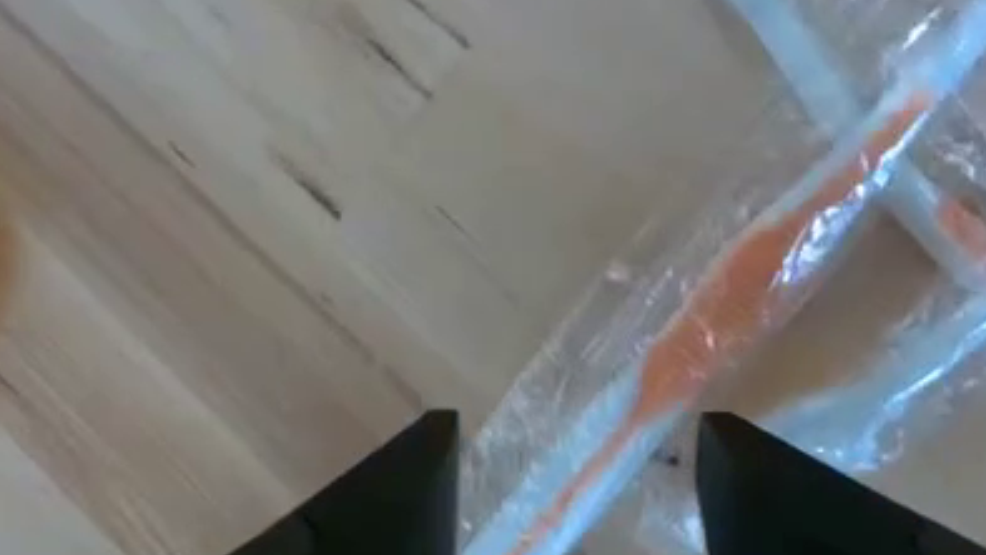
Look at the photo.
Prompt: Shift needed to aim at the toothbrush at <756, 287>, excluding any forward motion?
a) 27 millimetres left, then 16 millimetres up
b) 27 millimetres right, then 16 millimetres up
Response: b

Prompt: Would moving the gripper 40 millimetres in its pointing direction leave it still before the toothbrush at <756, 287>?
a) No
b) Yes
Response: a

